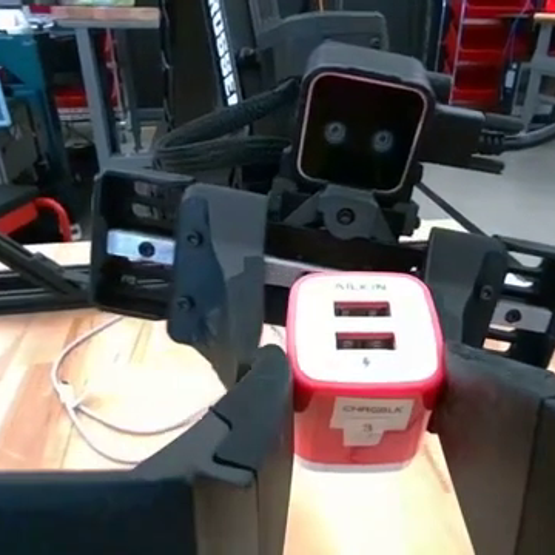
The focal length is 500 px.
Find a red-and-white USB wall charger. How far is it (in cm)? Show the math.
Pixel: (364, 330)
Opposite edges: (366, 273), (366, 466)
Size in the image = 466 - 273 = 193 px
Real size ≈ 4.2 cm
Depth = focal length · real size / size in the image = 500 · 4.2 / 193 = 10.9 cm
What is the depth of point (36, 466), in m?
0.370
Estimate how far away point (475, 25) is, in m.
4.110
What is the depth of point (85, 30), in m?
2.005
